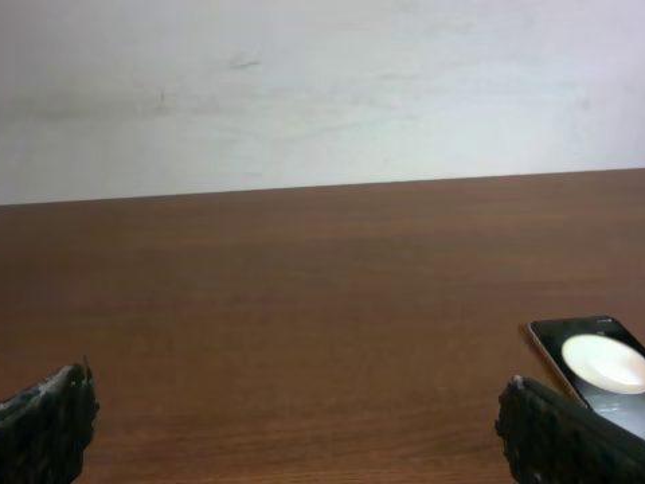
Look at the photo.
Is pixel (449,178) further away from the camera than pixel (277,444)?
Yes
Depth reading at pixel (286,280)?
43.2 cm
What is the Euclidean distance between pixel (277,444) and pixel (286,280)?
18.2 cm
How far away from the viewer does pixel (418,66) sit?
55.7 cm
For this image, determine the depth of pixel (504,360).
33.1 cm
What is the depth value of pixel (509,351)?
33.9 cm
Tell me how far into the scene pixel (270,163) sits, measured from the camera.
60.6 cm
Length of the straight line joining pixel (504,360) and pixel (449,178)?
36.0 cm
